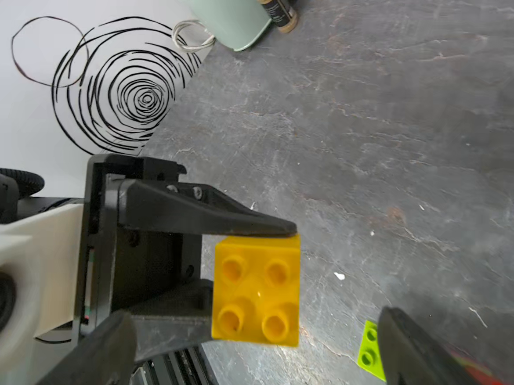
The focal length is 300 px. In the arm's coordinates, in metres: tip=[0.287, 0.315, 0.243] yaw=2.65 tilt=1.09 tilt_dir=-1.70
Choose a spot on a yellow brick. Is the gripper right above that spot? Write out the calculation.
Yellow brick: at (257, 264)
Where the gripper would land: (280, 325)
Gap right in the image ≈ -0.004 m
Gap up in the image ≈ 0.018 m
Image right, in the arm's axes = (cos(yaw), sin(yaw)) = (cos(2.65), sin(2.65)) = (-0.882, 0.472)
Image up, in the arm's axes = (-sin(yaw), cos(yaw)) = (-0.472, -0.882)
Move = gap right · image right + gap up · image up = -0.004 · (-0.882, 0.472) + 0.018 · (-0.472, -0.882) = (-0.005, -0.018) m
Goal = tip + move = (0.287, 0.315) + (-0.005, -0.018) = (0.282, 0.297) m
Distance to move = √((-0.005)² + (-0.018)²) = 0.019 m
Lined up (within 0.02 m)? 0.019 < 0.02, so yes
